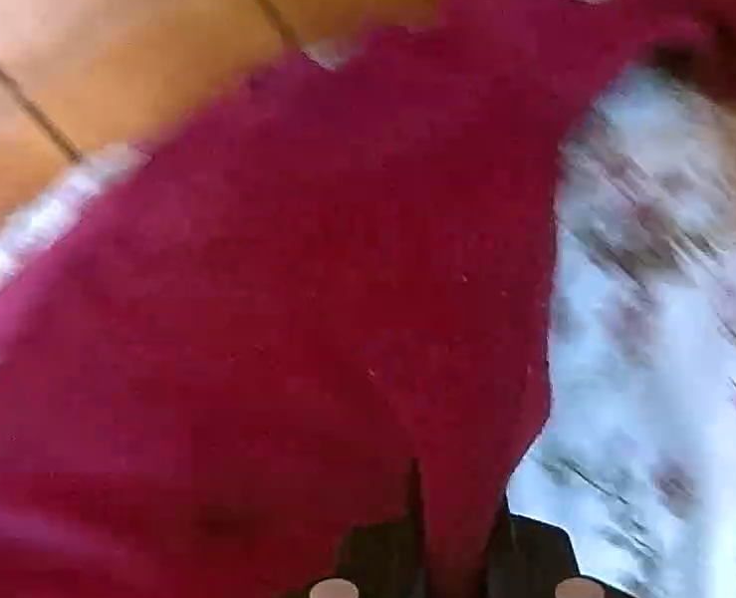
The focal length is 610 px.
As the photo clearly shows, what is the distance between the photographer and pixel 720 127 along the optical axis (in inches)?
10.80

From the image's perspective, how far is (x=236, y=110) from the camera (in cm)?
48.1

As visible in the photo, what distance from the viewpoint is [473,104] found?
0.333 metres

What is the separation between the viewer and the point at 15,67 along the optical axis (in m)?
0.673

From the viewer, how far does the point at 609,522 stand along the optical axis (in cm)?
19.7

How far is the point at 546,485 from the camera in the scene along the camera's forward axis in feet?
0.714

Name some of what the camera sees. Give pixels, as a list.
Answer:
- sweater (248,308)

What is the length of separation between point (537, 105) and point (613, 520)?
0.222 metres

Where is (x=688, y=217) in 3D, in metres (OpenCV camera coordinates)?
(0.147, -0.040, 0.256)

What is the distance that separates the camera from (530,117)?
1.026 feet

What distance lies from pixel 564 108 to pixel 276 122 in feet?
0.693

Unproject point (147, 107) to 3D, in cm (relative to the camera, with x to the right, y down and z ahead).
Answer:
(-28.0, -24.0, 71.2)

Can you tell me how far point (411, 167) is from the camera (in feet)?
1.044

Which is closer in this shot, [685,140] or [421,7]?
[685,140]

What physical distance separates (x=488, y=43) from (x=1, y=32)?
0.640m

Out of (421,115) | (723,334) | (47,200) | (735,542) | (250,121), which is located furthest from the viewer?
(47,200)

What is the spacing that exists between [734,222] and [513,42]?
0.580 feet

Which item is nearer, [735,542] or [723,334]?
[735,542]
